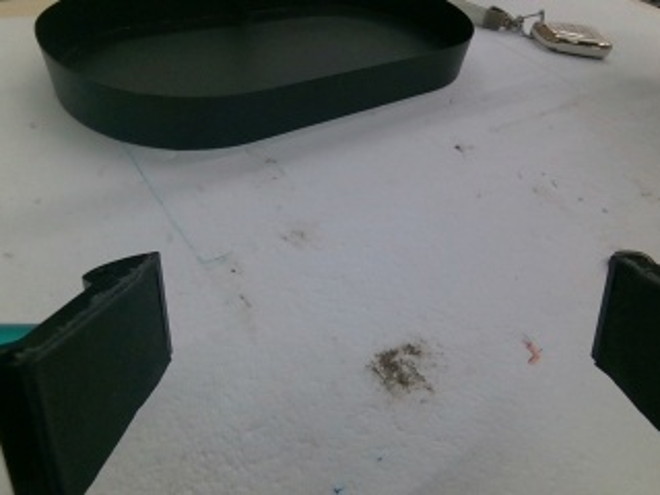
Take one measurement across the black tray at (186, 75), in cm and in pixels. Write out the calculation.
Physical size ≈ 25.3 cm
Edge pixels: (50, 74), (456, 74)
Size in pixels = 456 - 50 = 406 px
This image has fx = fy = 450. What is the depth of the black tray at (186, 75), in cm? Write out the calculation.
Depth = focal length × physical size / size in pixels = 450 × 25.3 / 406 = 28.0 cm
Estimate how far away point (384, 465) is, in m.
0.14
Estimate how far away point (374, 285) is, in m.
0.19
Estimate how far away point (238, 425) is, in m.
0.14
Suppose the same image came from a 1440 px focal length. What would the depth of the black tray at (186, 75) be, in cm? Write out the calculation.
Depth = focal length × physical size / size in pixels = 1440 × 25.3 / 406 = 89.7 cm
